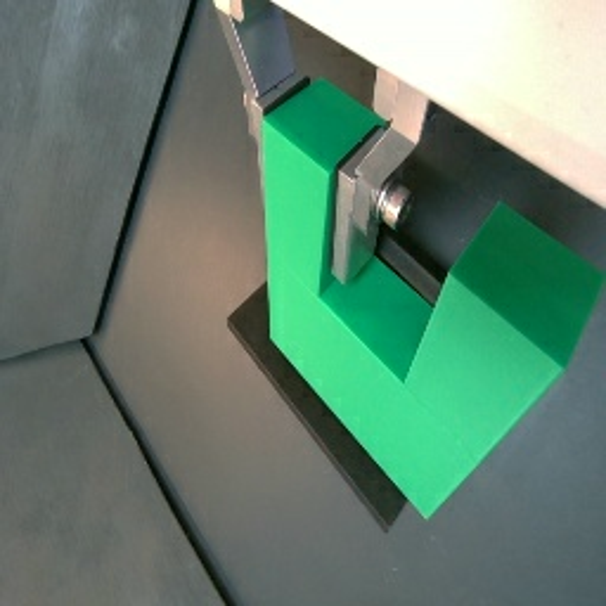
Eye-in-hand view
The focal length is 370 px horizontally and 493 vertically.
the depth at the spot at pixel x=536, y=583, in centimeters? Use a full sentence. The spot at pixel x=536, y=583 appears at a camera distance of 17.2 cm.
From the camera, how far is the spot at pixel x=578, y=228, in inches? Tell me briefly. The depth of the spot at pixel x=578, y=228 is 6.3 in.
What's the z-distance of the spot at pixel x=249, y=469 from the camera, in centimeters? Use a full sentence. Relative to the camera, the spot at pixel x=249, y=469 sits at a depth of 26.0 cm.
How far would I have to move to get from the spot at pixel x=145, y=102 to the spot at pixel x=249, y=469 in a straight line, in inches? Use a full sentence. Between the spot at pixel x=145, y=102 and the spot at pixel x=249, y=469, the distance is 8.7 in.
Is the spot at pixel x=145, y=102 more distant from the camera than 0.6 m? No.
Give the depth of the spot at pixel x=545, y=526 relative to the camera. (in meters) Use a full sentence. In this image, the depth of the spot at pixel x=545, y=526 is roughly 0.169 m.
